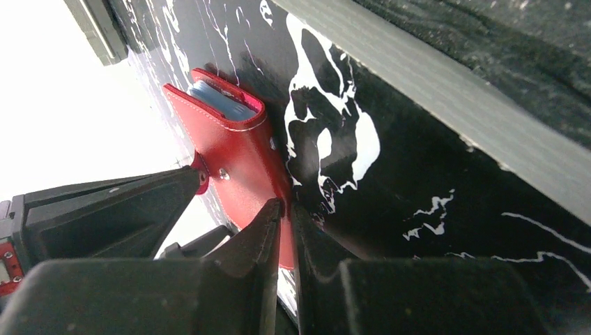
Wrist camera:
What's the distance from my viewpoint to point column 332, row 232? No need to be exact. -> 5 in
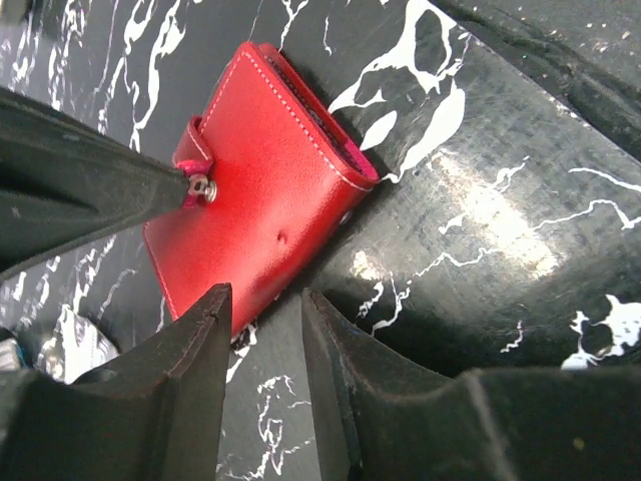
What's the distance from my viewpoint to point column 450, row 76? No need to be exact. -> 5 in
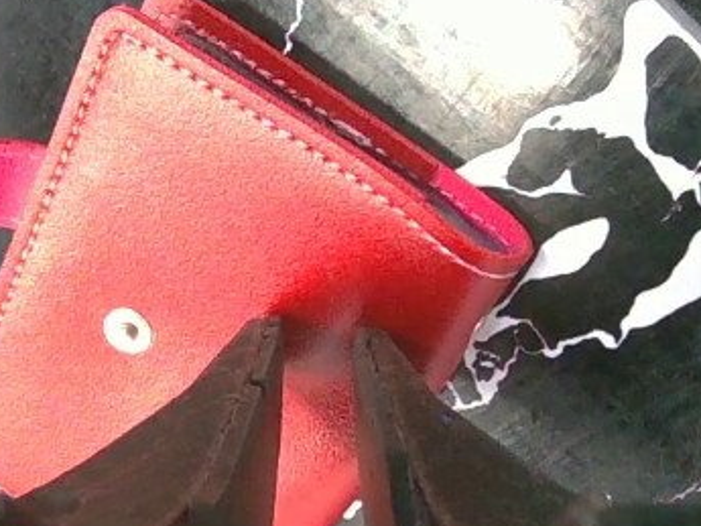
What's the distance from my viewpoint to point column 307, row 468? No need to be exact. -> 6 in
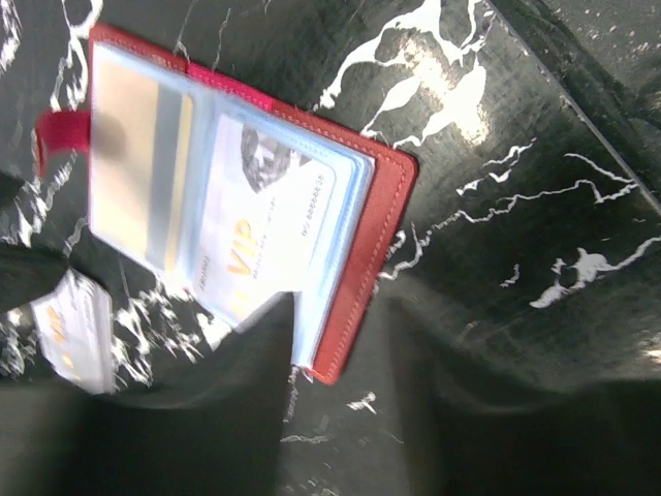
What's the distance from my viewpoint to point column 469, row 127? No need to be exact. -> 5 in
